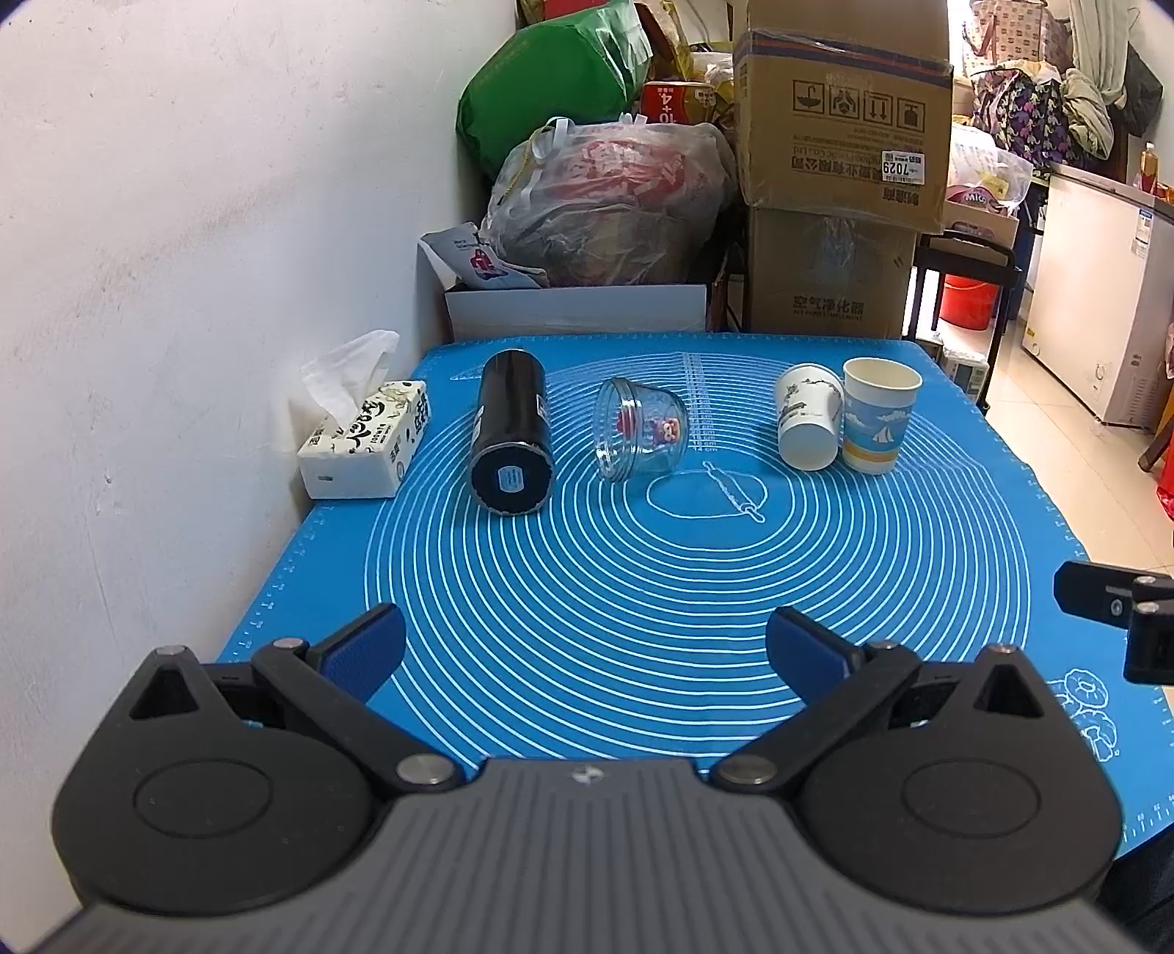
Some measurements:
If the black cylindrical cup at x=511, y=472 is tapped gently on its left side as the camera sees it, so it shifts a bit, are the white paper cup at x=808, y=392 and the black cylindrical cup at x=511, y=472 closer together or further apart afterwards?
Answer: closer together
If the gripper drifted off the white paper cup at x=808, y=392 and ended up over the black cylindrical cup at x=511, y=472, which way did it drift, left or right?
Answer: left
